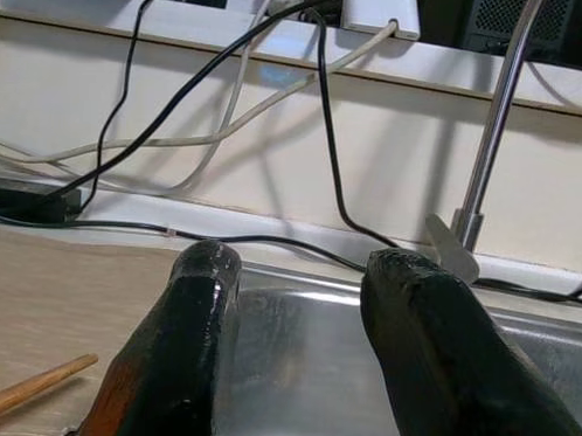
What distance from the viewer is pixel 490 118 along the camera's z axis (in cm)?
43.9

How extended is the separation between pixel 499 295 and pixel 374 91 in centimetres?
25.5

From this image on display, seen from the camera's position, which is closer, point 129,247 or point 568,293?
point 129,247

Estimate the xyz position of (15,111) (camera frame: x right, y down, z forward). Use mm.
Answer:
(-303, -117, 498)

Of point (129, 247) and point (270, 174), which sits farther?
point (270, 174)

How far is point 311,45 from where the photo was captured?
45.9 centimetres

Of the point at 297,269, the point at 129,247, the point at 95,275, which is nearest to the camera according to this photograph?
the point at 95,275

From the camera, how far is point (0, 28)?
489 mm

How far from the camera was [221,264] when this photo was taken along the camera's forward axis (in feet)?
0.285

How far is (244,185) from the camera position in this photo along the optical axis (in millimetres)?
519

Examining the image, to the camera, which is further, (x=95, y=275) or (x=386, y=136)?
(x=386, y=136)

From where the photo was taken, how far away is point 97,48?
491mm

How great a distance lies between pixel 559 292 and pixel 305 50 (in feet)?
1.231

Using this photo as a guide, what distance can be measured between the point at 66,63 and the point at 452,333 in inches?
21.05

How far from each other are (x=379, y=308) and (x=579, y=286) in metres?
0.529

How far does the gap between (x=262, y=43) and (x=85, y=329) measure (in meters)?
0.317

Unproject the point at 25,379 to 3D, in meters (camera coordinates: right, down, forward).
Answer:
(-0.125, 0.075, 0.210)

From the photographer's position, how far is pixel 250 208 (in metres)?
0.525

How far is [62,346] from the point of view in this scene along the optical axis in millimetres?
243

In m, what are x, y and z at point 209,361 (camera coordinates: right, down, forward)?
(-0.011, 0.019, 0.061)

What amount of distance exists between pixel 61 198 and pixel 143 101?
5.27 inches

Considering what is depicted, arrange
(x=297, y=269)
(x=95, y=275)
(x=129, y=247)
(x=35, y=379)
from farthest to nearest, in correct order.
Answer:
(x=297, y=269), (x=129, y=247), (x=95, y=275), (x=35, y=379)

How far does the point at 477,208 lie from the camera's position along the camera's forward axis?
45.8 centimetres
